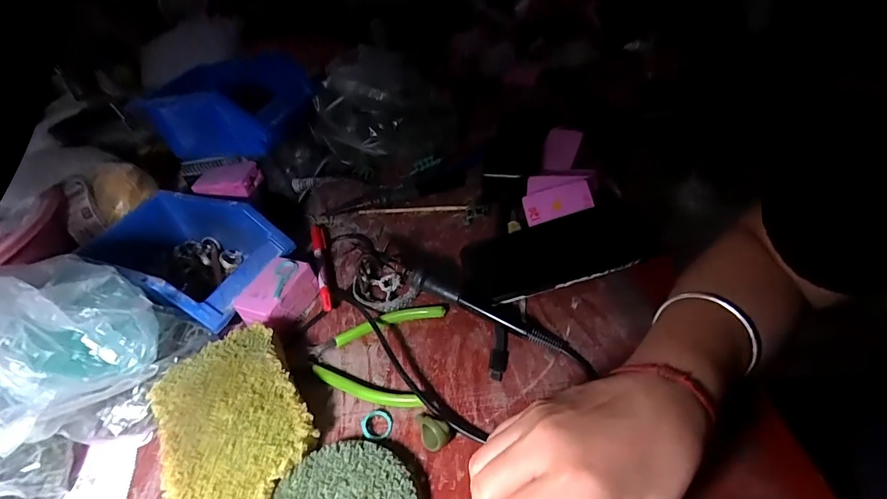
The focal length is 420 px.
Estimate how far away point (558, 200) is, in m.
0.436
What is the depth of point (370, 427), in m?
0.313
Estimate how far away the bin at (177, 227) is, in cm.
44.1
